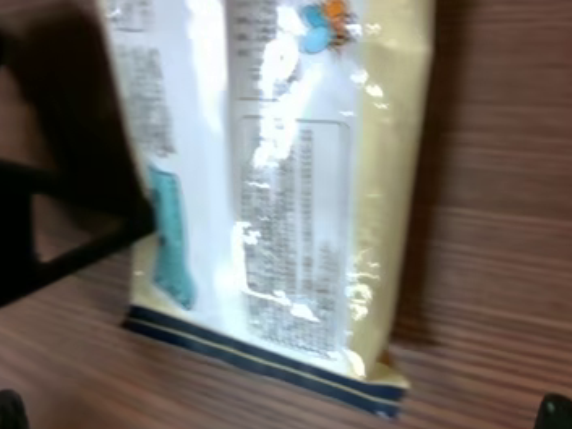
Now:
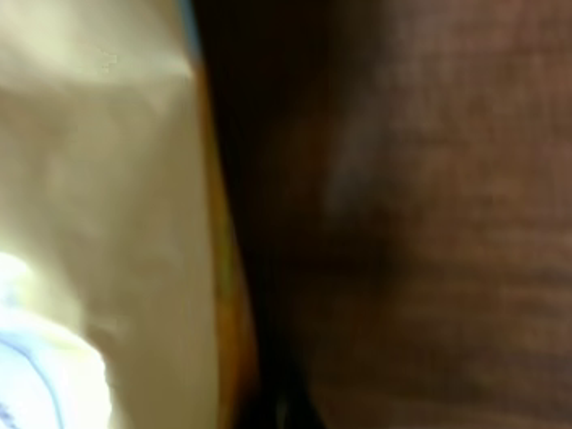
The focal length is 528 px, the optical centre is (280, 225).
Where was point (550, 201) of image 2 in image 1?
out of view
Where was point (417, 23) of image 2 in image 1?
[558, 16]
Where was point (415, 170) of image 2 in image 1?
[546, 80]
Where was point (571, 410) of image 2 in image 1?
out of view
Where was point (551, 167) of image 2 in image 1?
out of view
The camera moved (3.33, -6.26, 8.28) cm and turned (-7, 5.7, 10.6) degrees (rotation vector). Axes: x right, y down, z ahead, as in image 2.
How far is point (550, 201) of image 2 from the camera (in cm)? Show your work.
Match in image 1: out of view, so can't triangulate
Depth ~ 5.7 cm
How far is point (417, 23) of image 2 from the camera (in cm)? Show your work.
Match in image 1: (558, 16)
Lens distortion: small
With the camera's turn undone = (558, 16) rotated by (7, -5.7, -10.6) degrees = (460, -96)
Parallax in y = -96 - 23 = -119 px
Pixels from centre = -96 - 225 = -321 px
Depth = (focal length * move down - pixels from centre * move ahead) / parallax = (528 * (-6.26) - (-321) * 8.28) / (-119) = (-3305.28 - (-2657.88)) / (-119) = -647.4 / (-119) = 5.4 cm
